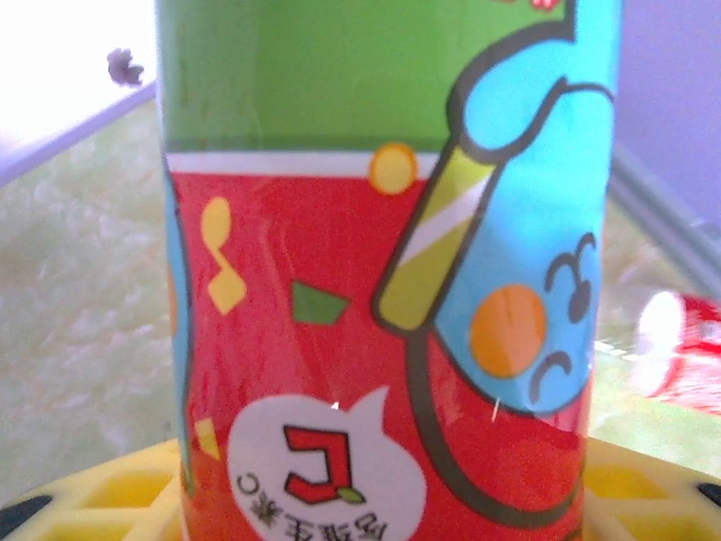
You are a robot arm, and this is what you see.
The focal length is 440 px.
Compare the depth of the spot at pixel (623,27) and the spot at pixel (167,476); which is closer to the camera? the spot at pixel (167,476)
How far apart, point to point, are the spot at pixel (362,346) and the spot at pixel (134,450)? 32.5 cm
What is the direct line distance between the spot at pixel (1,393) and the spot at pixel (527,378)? 42.5 cm
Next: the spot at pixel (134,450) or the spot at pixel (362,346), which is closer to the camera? the spot at pixel (362,346)
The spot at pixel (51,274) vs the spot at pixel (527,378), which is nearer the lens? the spot at pixel (527,378)
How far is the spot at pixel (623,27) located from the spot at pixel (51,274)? 49.2 cm
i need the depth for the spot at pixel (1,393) 34.0 cm
